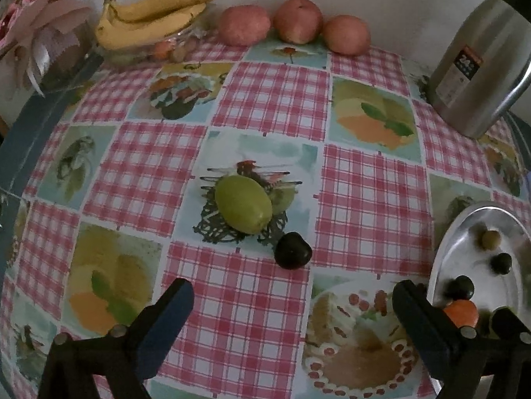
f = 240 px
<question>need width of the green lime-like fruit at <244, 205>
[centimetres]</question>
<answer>3.7 cm.</answer>
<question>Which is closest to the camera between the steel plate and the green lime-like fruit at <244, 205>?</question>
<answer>The green lime-like fruit.</answer>
